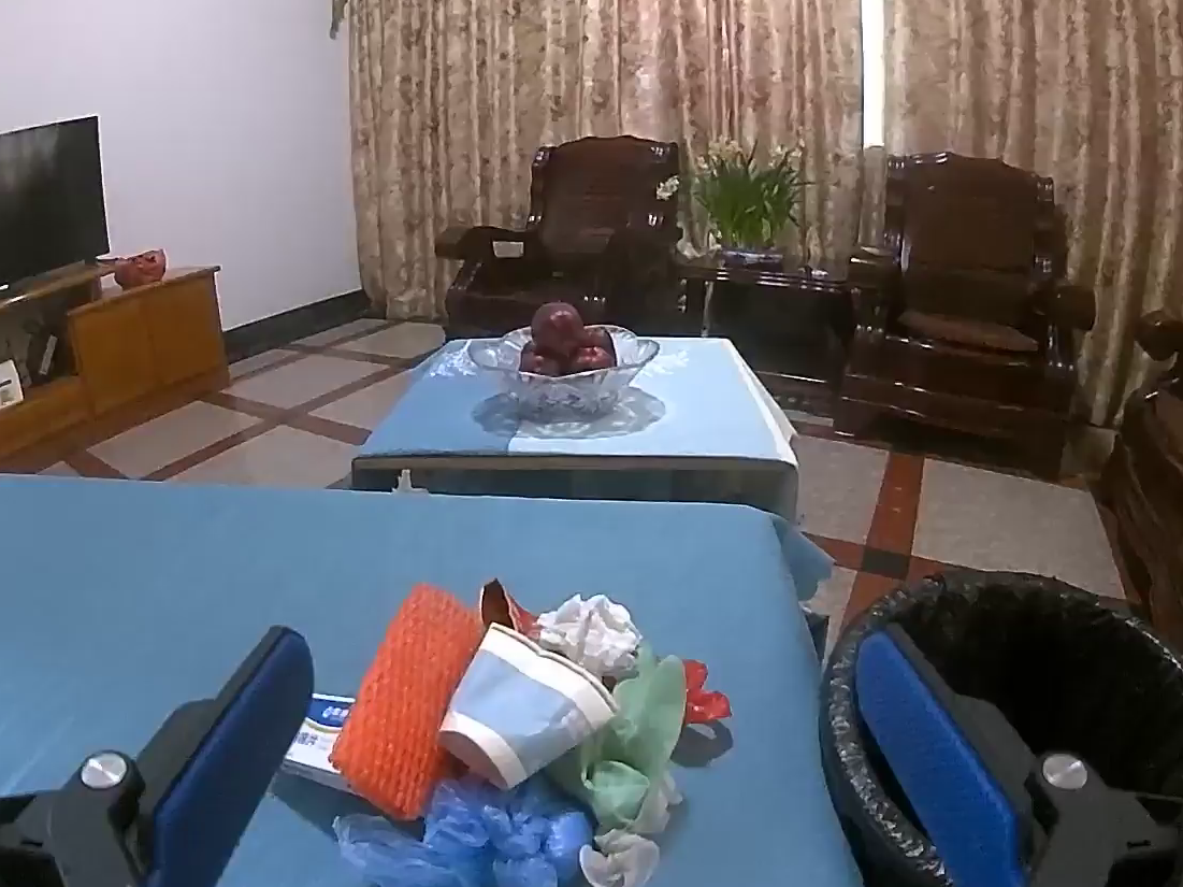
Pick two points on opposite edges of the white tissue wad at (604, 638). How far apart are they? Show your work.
Real size: about 5.6 cm
Opposite edges: (554, 608), (634, 657)
Apparent size = sqrt((634 - 554)^2 + (657 - 608)^2) = 94 px
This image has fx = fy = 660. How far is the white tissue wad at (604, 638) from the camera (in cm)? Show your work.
Depth = focal length * real size / apparent size = 660 * 5.6 / 94 = 39.3 cm
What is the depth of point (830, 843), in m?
0.308
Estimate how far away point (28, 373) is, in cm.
206.5
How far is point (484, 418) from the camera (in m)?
0.917
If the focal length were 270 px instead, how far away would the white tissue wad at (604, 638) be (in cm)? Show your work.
Depth = focal length * real size / apparent size = 270 * 5.6 / 94 = 16.1 cm
